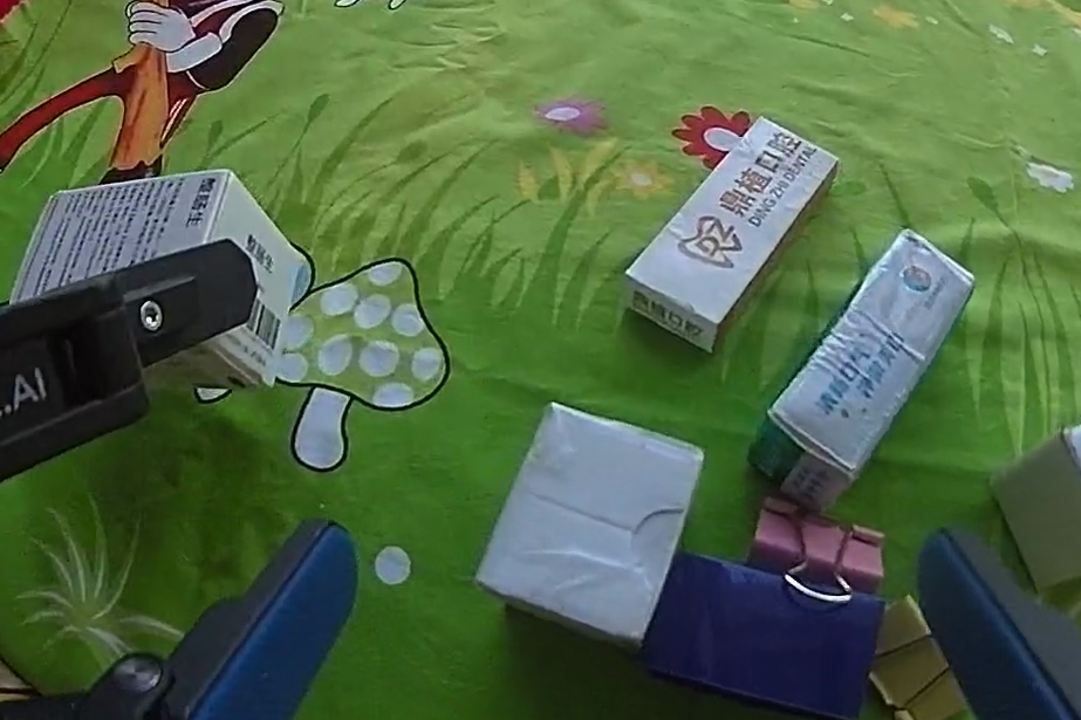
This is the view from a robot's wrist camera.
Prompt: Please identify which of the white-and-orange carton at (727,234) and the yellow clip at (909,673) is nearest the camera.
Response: The yellow clip.

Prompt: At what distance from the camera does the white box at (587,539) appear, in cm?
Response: Approx. 13.1 cm.

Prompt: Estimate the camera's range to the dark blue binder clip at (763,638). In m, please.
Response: Approx. 0.136 m.

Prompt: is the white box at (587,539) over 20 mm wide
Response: Yes.

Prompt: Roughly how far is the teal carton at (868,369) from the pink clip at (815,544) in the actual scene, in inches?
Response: Approx. 1.7 in.

